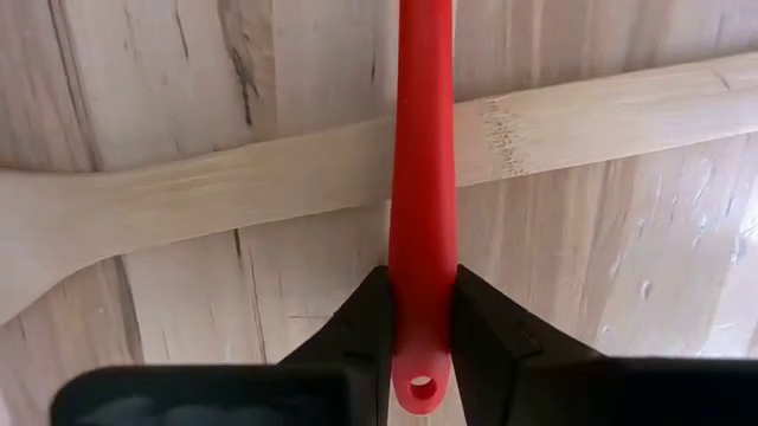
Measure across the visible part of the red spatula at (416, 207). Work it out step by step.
Real size ≈ 1.4 cm
Opposite edges: (391, 207), (455, 207)
Apparent size = 455 - 391 = 64 px
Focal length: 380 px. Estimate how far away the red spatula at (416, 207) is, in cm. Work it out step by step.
Distance = focal length · real size / apparent size = 380 · 1.4 / 64 = 8.3 cm
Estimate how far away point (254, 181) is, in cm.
9.1
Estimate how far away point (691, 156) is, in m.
0.10
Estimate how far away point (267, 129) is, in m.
0.09
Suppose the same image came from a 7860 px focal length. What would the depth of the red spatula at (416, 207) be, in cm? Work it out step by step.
Distance = focal length · real size / apparent size = 7860 · 1.4 / 64 = 171.9 cm
